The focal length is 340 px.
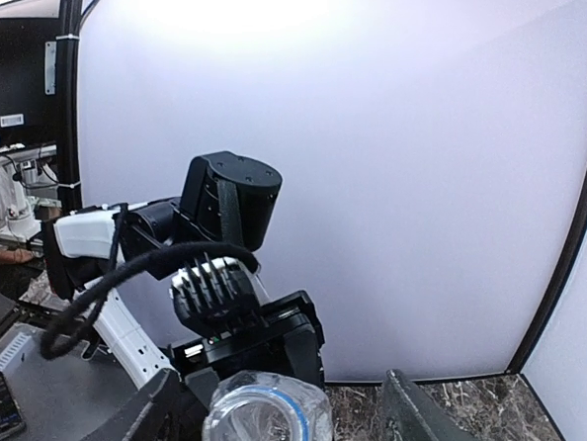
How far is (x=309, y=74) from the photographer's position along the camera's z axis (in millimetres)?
464

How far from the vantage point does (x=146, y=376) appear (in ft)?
1.283

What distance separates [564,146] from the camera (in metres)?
0.509

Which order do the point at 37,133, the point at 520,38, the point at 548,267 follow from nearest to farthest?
the point at 520,38 < the point at 37,133 < the point at 548,267

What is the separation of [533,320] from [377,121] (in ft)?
2.037

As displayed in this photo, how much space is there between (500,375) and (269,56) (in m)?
0.853

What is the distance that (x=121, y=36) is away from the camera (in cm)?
42.8

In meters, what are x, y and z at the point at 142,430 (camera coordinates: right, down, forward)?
(-0.034, 0.049, 0.063)

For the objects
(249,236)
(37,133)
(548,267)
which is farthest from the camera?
(548,267)

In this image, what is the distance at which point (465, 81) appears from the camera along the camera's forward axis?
0.470 metres

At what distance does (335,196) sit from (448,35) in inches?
12.74

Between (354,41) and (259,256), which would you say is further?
(259,256)

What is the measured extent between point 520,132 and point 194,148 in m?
0.562

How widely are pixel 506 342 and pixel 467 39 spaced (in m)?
0.671

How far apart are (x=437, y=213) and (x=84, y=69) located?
0.642m

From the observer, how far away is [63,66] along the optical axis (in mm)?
414

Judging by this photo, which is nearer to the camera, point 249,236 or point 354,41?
point 249,236

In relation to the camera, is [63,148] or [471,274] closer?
[63,148]

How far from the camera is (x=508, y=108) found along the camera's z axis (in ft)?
1.590

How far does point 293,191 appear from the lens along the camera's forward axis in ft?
1.731

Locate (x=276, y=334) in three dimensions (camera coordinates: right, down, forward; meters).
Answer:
(-0.010, 0.067, 0.192)

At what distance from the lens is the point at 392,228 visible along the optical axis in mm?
556

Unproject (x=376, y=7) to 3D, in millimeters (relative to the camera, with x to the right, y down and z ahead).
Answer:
(126, -317, 428)
